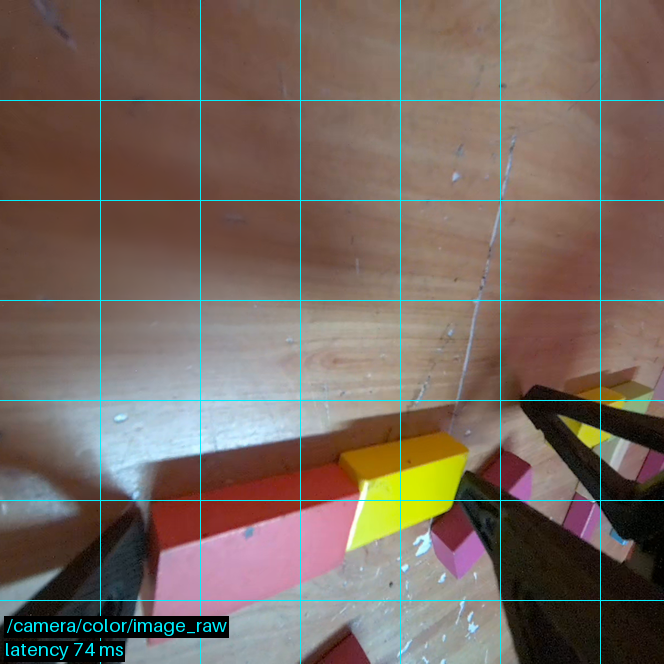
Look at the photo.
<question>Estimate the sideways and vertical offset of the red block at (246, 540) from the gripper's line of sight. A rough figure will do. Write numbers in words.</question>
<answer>left two centimetres; down zero centimetres</answer>
